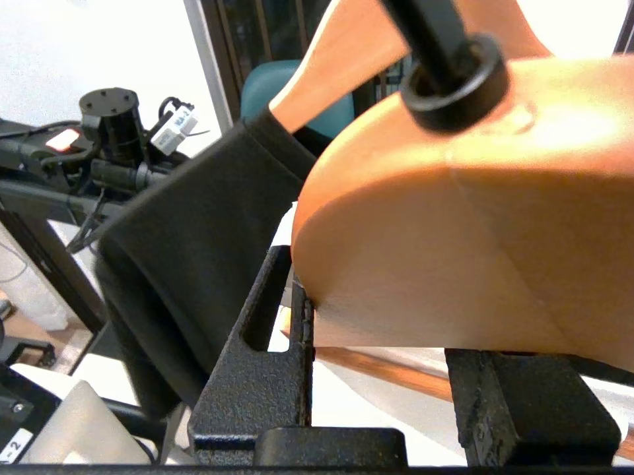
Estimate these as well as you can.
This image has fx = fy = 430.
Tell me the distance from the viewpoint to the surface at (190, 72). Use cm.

~145.9 cm

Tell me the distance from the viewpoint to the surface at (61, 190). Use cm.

~50.3 cm

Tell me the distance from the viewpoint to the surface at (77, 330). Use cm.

~146.7 cm

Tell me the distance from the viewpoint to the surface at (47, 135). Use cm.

~48.4 cm

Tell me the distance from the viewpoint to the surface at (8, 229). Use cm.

~127.0 cm

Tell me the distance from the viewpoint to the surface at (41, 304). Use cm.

~138.6 cm

